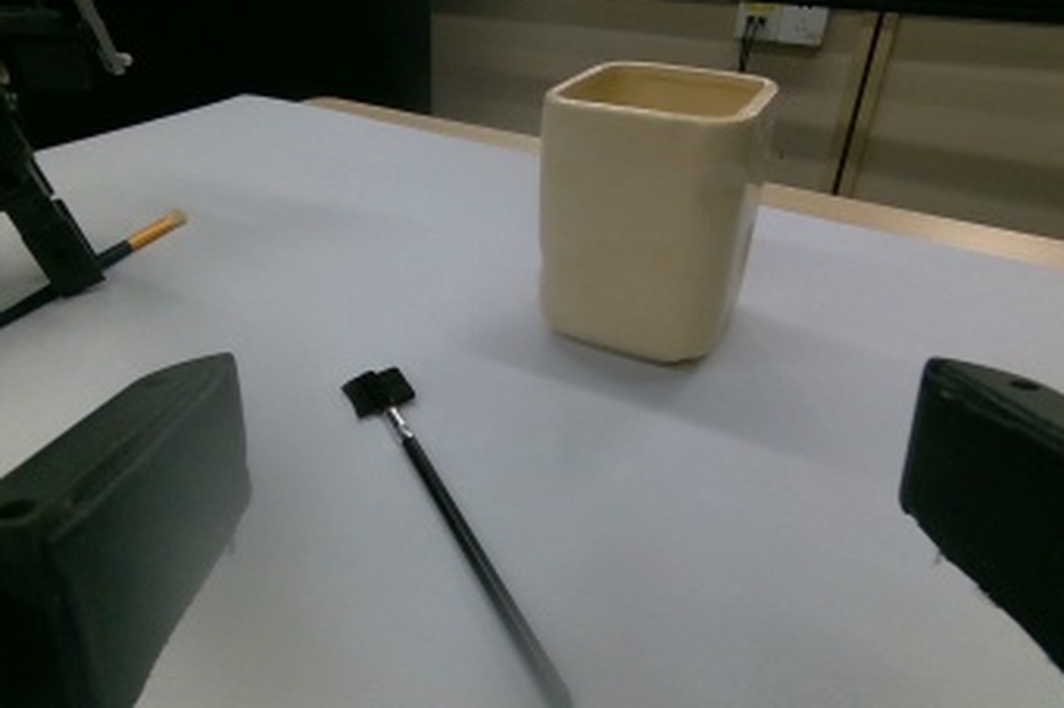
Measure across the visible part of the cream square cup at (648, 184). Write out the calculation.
True size ≈ 13.2 cm
Edges: (627, 350), (664, 65)
Apparent size = √((664 − 627)² + (350 − 65)²) = 287 px
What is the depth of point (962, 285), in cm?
36.0
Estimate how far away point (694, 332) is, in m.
0.285
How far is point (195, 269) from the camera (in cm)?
38.0
